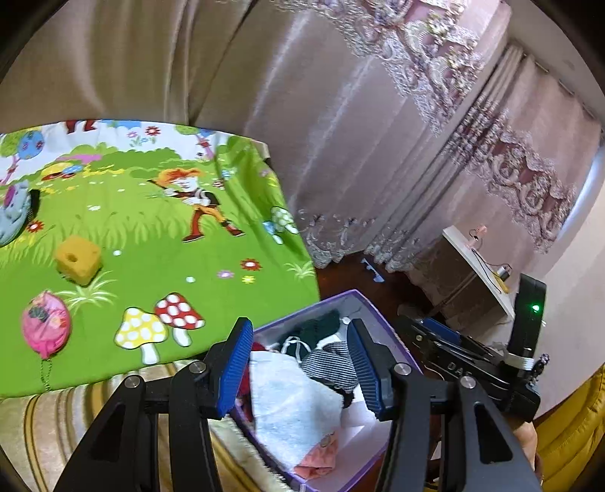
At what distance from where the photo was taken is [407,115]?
0.727 meters

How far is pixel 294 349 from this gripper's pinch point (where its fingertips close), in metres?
0.277

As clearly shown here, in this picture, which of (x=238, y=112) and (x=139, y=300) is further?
(x=238, y=112)

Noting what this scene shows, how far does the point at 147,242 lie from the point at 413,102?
0.987 metres

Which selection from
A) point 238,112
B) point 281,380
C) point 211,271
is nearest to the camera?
point 281,380

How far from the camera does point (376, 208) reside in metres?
1.201

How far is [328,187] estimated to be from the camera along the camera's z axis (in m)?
0.904

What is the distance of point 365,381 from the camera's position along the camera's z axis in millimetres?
84

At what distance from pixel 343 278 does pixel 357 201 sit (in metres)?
0.681

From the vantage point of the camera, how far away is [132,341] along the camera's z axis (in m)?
0.197

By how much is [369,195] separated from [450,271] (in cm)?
106.1

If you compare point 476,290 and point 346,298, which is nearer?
point 346,298

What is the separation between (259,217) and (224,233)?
0.098 m

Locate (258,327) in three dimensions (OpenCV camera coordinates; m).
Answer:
(-0.052, 0.087, 0.295)

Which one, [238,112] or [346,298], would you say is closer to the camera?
[346,298]

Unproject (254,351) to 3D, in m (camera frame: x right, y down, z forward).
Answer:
(-0.056, 0.113, 0.278)

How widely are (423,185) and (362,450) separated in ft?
5.189

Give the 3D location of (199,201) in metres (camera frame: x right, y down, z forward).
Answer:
(-0.197, -0.119, 0.425)

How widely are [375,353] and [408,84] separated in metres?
0.940

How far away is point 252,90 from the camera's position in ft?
1.697

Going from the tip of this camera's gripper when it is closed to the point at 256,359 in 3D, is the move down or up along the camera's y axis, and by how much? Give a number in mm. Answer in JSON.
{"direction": "down", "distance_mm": 86}

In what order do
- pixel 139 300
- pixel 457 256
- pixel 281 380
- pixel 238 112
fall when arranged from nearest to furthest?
pixel 139 300
pixel 281 380
pixel 238 112
pixel 457 256

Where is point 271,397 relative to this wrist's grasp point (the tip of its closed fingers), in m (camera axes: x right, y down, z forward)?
(-0.032, 0.131, 0.120)

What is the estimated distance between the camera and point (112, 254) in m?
0.250

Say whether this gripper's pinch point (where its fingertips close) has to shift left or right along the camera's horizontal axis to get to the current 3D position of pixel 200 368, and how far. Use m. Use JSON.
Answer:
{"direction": "left", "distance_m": 0.037}

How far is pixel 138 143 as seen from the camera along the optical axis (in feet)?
1.497

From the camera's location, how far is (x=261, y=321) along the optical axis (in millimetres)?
307
